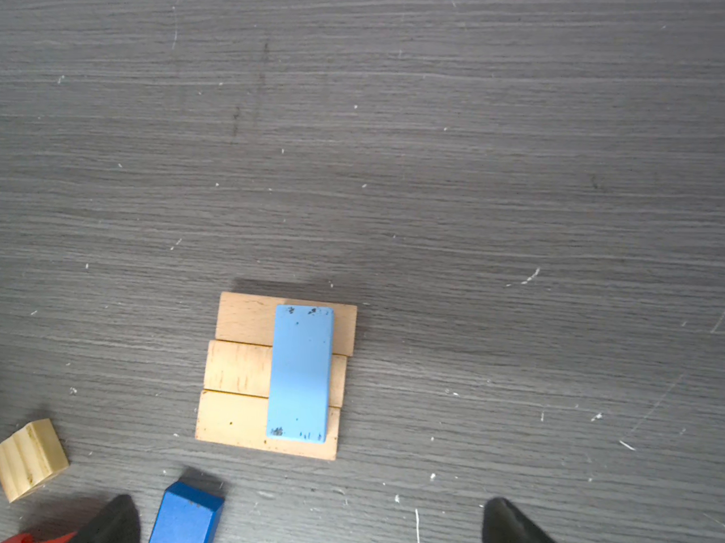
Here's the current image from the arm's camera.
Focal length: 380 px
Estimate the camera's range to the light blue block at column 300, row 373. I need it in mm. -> Close to 178 millimetres.
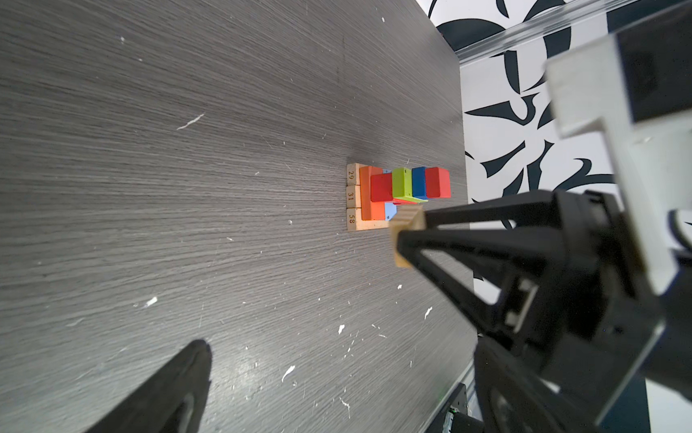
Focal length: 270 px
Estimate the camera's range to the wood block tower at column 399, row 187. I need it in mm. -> Close to 286 millimetres.
